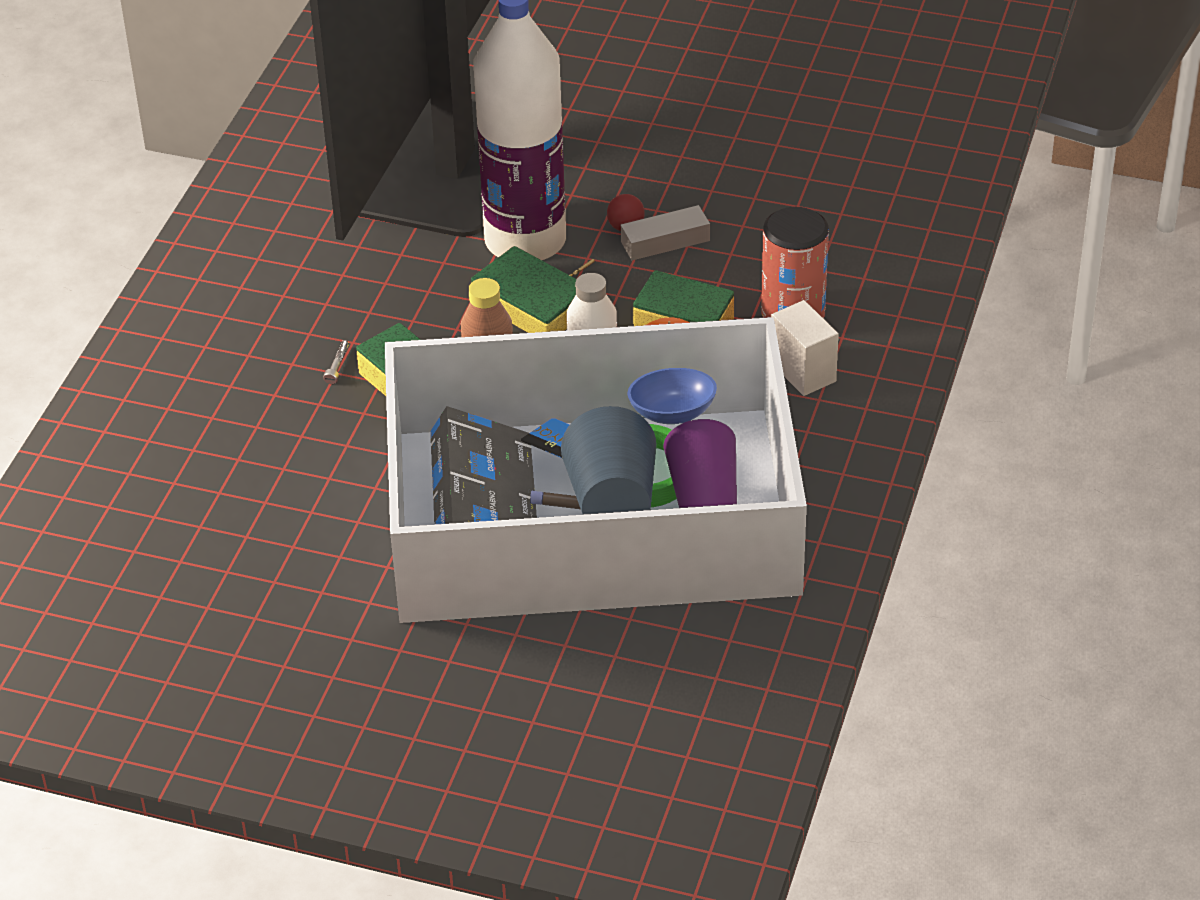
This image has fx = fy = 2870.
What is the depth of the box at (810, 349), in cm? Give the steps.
Real span ≈ 8.9 cm
Opposite edges: (800, 302), (818, 388)
Apparent span = √((818 - 800)² + (388 - 302)²) = 88 px
Depth = focal length × real span / apparent span = 2870 × 8.9 / 88 = 290.3 cm
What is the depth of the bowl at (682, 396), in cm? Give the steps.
Real span ≈ 8.3 cm
Opposite edges: (628, 396), (714, 396)
Apparent span = 714 - 628 = 86 px
Depth = focal length × real span / apparent span = 2870 × 8.3 / 86 = 277.0 cm
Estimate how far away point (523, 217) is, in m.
3.015
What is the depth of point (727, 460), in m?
2.725
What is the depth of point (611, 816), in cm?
252.2
